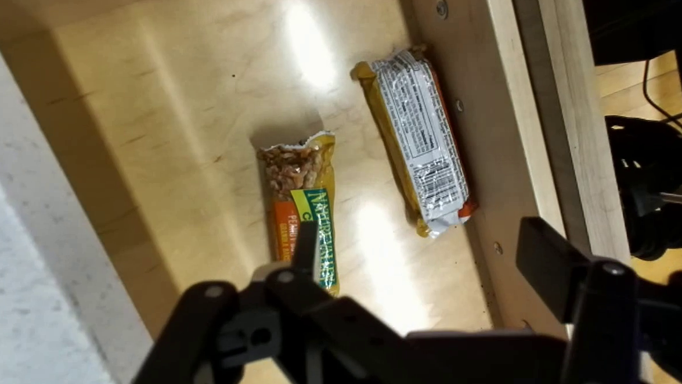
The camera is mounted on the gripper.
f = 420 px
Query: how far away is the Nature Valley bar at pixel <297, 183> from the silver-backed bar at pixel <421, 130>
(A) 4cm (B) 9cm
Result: (B)
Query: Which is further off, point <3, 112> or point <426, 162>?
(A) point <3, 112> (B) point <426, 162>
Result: (B)
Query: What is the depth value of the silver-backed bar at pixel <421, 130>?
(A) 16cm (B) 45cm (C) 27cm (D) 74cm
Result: (C)
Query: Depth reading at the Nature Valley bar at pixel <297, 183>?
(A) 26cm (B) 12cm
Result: (A)
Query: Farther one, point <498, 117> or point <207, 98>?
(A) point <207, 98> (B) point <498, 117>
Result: (A)
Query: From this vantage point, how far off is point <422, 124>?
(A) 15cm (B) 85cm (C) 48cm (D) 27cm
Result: (D)
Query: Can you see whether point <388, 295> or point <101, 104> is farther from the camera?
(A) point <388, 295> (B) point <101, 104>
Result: (A)
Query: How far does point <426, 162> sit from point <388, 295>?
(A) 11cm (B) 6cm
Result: (A)
